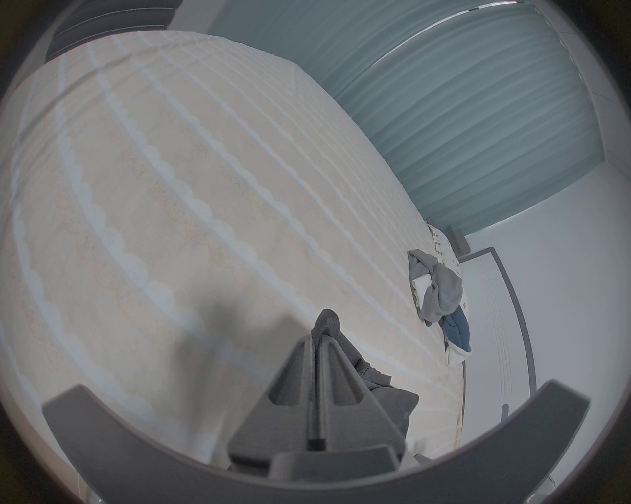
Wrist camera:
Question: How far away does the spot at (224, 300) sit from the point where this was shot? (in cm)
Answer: 13.0 centimetres

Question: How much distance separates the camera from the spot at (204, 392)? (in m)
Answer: 0.090 metres

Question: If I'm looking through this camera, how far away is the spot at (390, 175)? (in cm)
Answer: 85.2 centimetres

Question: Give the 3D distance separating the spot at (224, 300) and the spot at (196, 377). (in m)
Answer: 0.065 metres

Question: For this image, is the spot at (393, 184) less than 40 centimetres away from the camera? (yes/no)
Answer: no

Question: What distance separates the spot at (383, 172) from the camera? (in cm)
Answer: 73.9 centimetres

